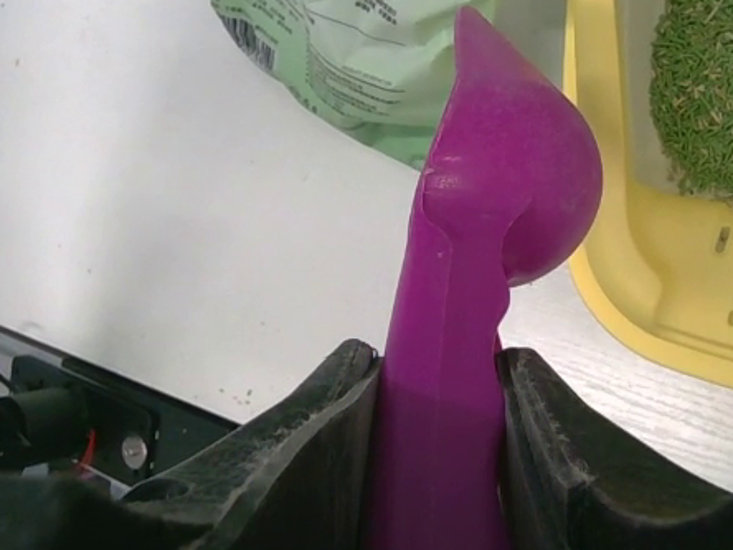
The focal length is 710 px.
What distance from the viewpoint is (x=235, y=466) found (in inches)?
3.28

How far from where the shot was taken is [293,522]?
7.2 centimetres

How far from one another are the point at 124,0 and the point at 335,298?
33.5 cm

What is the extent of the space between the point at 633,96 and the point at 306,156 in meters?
0.242

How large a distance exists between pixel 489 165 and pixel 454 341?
52mm

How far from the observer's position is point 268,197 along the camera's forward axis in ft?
1.779

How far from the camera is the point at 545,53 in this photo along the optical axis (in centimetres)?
41.1

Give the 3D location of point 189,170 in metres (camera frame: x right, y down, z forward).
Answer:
(-0.140, -0.084, 0.590)

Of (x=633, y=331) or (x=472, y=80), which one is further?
(x=633, y=331)

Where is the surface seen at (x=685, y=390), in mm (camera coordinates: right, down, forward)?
(174, 63, 371)

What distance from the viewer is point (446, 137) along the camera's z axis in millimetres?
171

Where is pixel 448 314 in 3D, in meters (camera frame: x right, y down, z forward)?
(0.016, 0.007, 0.134)

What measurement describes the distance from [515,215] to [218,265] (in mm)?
441

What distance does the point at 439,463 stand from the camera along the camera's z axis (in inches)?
4.47

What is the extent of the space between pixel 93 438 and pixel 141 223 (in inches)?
7.76

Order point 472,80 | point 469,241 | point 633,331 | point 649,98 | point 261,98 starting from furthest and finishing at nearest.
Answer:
1. point 261,98
2. point 649,98
3. point 633,331
4. point 472,80
5. point 469,241

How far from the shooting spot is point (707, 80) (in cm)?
34.1

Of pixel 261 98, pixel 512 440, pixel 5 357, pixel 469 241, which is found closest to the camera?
pixel 512 440

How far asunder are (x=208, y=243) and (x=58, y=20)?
284 millimetres

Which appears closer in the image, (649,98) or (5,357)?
(649,98)

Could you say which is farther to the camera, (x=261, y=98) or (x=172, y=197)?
(x=172, y=197)

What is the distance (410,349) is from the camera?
131mm

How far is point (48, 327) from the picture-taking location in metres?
0.707
